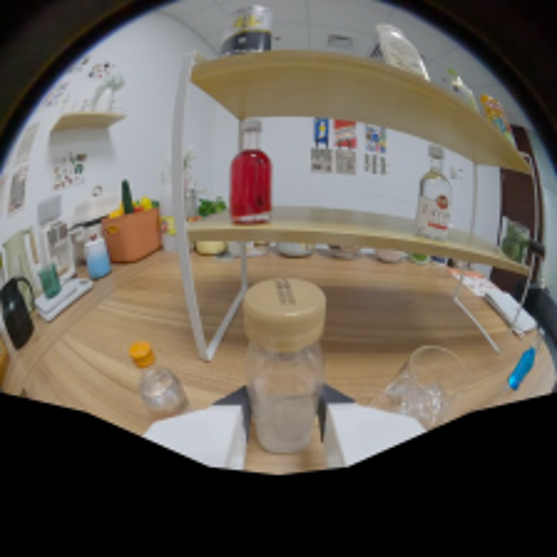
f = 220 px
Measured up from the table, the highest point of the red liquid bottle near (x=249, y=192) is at 24.9 cm.
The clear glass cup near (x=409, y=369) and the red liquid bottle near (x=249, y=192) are 19.2 cm apart.
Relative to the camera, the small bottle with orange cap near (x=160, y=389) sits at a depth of 12.7 cm.
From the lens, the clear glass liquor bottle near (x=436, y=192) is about 15.0 cm away.
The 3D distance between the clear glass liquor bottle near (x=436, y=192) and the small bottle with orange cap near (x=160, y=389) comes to 28.5 cm.
